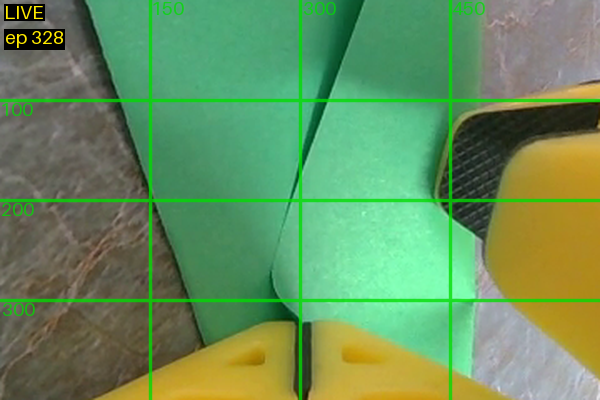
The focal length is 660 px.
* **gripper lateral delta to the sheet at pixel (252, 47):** 6 millimeters to the left
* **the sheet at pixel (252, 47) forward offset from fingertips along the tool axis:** 6 millimeters
